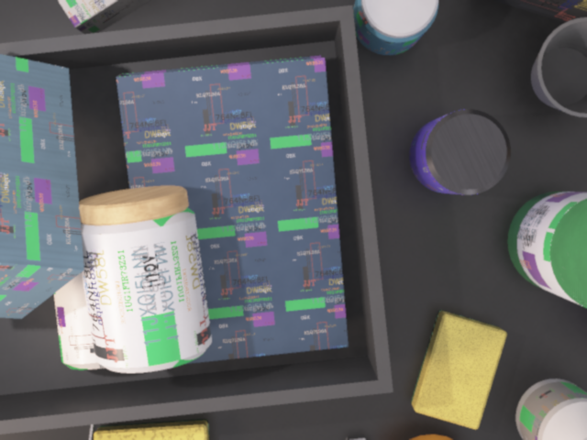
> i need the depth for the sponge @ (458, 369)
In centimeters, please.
Approx. 91.3 cm
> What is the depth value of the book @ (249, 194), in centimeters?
Approx. 84.6 cm
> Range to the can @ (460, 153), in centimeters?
Approx. 81.7 cm
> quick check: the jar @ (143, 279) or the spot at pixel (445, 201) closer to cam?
The jar @ (143, 279)
